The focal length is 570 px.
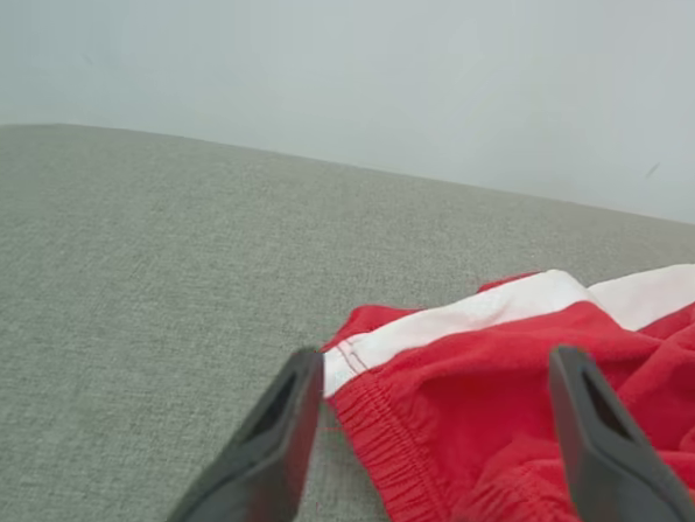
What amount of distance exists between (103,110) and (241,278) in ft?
1.302

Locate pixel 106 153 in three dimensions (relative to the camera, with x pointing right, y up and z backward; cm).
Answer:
(-15.0, 6.6, -38.3)

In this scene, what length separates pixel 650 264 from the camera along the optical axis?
1.045ft

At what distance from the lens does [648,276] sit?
0.282 m

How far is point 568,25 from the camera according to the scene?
0.505 meters

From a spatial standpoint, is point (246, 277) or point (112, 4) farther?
point (112, 4)

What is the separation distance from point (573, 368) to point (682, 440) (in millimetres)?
115

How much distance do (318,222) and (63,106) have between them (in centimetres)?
38.5

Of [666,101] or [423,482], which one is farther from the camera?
[666,101]

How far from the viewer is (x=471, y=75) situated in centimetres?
53.2

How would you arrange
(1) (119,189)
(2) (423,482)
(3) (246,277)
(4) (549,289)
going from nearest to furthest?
(2) (423,482), (4) (549,289), (3) (246,277), (1) (119,189)

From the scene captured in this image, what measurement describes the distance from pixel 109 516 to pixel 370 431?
0.076m

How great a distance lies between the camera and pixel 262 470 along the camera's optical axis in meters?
0.077

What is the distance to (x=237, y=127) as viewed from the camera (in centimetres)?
57.3

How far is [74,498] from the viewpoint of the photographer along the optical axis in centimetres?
16.5

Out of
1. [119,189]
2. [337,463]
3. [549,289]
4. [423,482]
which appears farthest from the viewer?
[119,189]

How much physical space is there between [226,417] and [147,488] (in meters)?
0.033

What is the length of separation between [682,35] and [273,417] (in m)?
0.568

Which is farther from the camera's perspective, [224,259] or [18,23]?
[18,23]

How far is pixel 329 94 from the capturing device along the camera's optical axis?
1.809 feet

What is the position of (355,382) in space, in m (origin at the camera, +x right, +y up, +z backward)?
(0.002, -0.036, -0.167)

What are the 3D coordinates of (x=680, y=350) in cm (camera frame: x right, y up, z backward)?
(11.1, -3.0, -17.5)

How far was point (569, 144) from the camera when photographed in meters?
0.550
